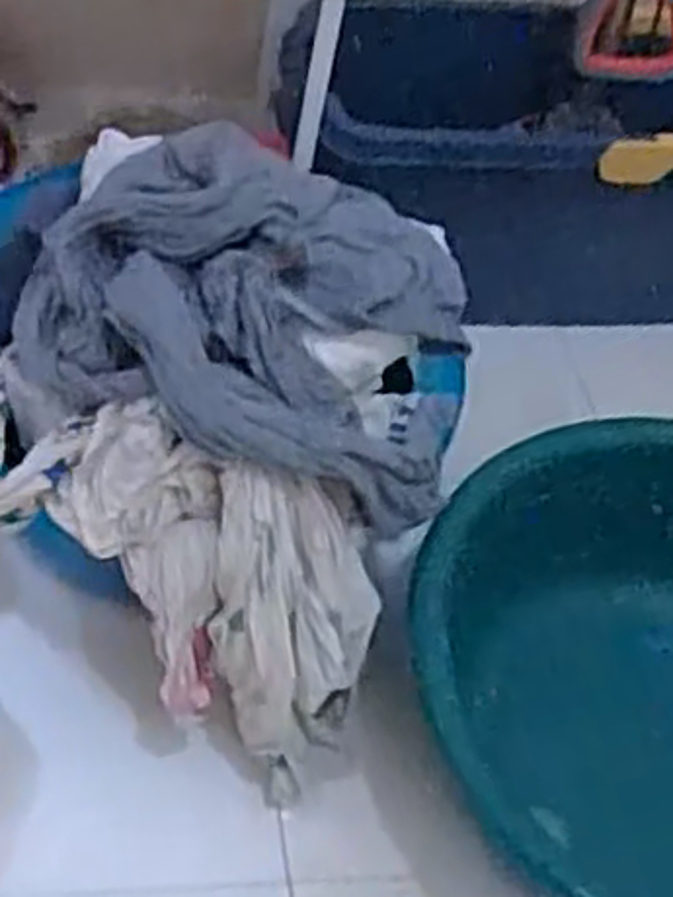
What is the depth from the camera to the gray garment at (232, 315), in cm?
72.8
